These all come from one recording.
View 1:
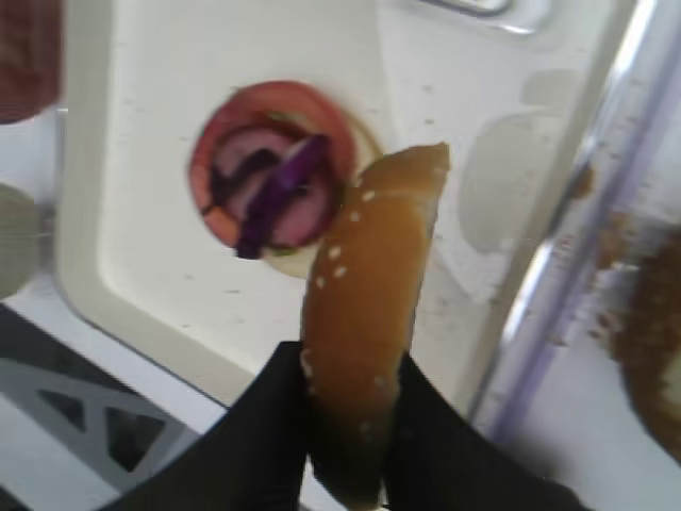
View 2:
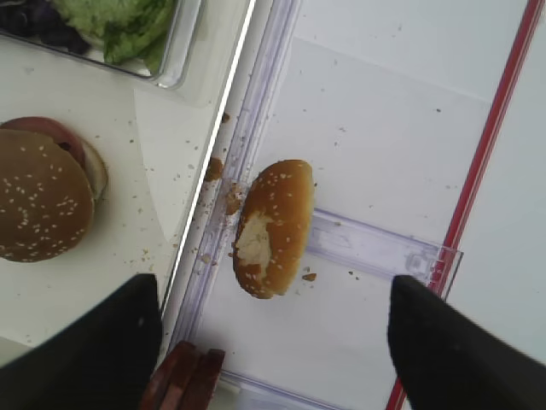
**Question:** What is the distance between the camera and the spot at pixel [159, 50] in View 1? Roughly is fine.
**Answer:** 28 cm.

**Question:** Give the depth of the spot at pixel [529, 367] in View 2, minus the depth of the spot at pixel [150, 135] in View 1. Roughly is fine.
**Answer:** -22 cm.

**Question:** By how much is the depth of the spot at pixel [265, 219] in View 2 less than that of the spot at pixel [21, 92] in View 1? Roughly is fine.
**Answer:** 5 cm.

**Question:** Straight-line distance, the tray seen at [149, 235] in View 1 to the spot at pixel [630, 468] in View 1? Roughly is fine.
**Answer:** 28 cm.

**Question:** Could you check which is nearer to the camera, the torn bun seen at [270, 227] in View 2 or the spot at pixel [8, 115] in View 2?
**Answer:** The torn bun seen at [270, 227] in View 2.

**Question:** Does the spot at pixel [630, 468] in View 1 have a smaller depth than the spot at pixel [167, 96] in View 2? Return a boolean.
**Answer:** True

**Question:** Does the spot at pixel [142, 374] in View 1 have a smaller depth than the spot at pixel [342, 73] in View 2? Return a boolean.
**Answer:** False

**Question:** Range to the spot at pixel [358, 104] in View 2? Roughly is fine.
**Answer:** 30 cm.

